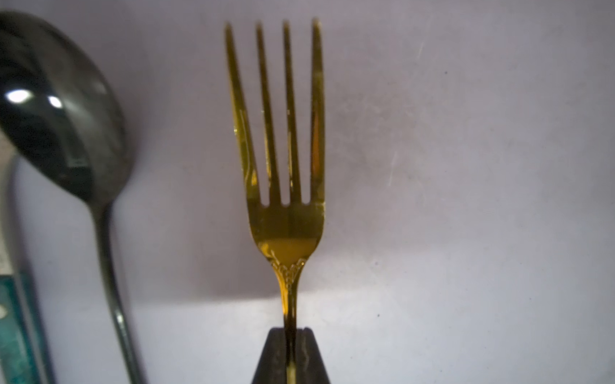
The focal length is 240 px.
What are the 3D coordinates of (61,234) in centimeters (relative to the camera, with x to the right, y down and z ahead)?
(-9.7, 1.5, 8.9)

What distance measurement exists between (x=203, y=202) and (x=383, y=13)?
96mm

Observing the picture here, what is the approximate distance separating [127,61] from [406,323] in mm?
157

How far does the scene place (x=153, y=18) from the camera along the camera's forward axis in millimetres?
83

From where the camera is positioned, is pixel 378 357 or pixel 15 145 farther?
pixel 378 357

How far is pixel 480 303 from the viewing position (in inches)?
4.88

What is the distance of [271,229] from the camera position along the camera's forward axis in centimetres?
8.5

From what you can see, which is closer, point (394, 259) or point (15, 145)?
point (15, 145)

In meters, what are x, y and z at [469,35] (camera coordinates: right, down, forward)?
(0.062, -0.057, 0.100)

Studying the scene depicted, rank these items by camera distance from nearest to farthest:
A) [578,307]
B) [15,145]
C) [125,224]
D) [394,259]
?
1. [15,145]
2. [125,224]
3. [394,259]
4. [578,307]

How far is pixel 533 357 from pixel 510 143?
11.3 cm

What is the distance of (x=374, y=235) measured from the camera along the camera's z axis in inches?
4.31

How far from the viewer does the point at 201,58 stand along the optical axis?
0.09 meters

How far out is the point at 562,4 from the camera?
0.339ft

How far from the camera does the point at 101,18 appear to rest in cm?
8.0

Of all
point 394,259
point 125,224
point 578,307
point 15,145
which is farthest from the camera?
point 578,307

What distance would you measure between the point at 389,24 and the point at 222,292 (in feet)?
0.40

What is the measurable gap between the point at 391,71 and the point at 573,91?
8.0cm

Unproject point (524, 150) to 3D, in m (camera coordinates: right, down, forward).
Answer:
(0.095, -0.017, 0.112)

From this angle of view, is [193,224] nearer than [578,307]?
Yes

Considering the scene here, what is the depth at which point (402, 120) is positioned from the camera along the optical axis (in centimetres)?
10.2

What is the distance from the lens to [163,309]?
10.1 cm

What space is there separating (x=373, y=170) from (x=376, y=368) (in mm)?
95
